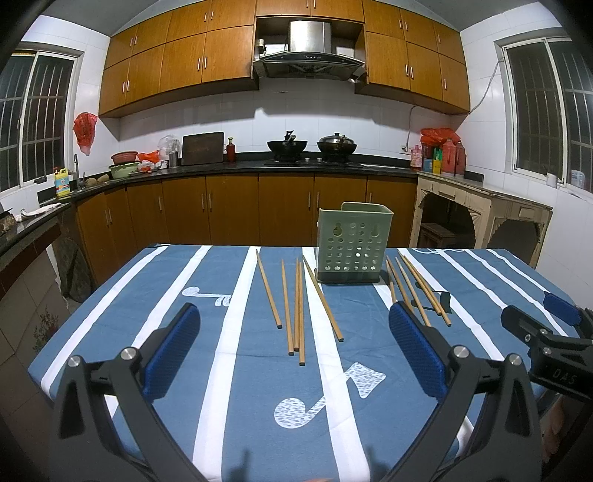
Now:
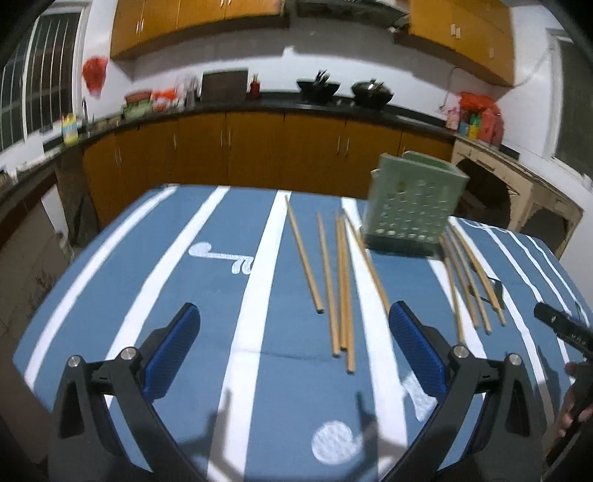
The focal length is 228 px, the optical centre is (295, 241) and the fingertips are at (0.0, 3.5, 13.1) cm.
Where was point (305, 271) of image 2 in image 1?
[269, 302]
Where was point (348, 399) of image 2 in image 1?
[301, 382]
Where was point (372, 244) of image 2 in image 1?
[324, 279]
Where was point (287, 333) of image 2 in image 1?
[255, 341]
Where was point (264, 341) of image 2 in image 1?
[239, 347]
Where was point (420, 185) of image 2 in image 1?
[352, 227]
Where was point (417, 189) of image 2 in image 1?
[351, 230]
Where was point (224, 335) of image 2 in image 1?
[210, 344]
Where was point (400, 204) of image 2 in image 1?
[340, 244]
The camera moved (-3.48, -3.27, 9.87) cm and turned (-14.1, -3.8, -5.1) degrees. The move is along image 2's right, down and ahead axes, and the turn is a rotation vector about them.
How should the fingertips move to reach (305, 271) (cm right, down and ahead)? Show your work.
Match in image 1: (269, 302)
Lens distortion: small
Without the rotation = (269, 302) rotated by (14.1, 3.8, 5.1) degrees = (282, 243)
Parallax in y = 243 - 271 = -28 px
Pixels from centre = 243 - 241 = 2 px
Depth = (focal length * move down - pixels from centre * move ahead) / parallax = (228 * (-3.27) - 2 * 9.87) / (-28) = (-745.56 - 19.74) / (-28) = -765.3 / (-28) = 27.3 cm
Right of the camera = (x - centre x) * depth / focal length = (305 - 295) * 27.3 / 228 = 1.2 cm
Down from the camera = (y - centre y) * depth / focal length = (271 - 241) * 27.3 / 228 = 3.6 cm
From the fingertips = (right, down, depth) - fingertips = (1.2, 3.6, 27.3) - (0.0, 3.5, 13.1) = (1.2, 0.1, 14.2) cm
If I closed now, would that point be between the fingertips? no
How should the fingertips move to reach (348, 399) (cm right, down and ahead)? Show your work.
Match in image 1: (301, 382)
Lens distortion: too large to triangulate
Depth by eye ≈ 15.7 cm
Right of the camera ≈ 4.5 cm
Down from the camera ≈ 13.5 cm
From the fingertips = (right, down, depth) - fingertips = (4.5, 13.5, 15.7) - (0.0, 3.5, 13.1) = (4.5, 10.0, 2.6) cm
If I closed now, would that point be between the fingertips? no
